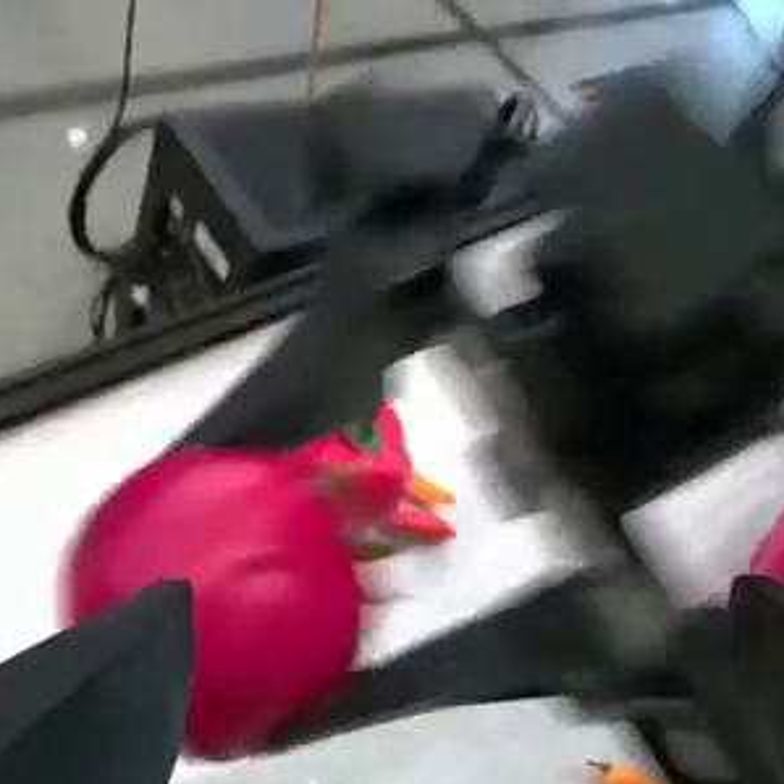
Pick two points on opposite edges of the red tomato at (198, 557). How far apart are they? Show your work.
Actual span ≈ 6.0 cm
Edges: (129, 480), (322, 694)
Span in pixels = sqrt((322 - 129)^2 + (694 - 480)^2) = 288 px
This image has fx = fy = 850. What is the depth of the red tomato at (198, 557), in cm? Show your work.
Depth = focal length * actual span / span in pixels = 850 * 6.0 / 288 = 17.7 cm
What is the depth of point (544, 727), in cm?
46.1
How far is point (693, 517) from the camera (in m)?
0.598
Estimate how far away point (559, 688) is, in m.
0.167
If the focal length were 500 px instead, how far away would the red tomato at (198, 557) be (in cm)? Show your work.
Depth = focal length * actual span / span in pixels = 500 * 6.0 / 288 = 10.4 cm
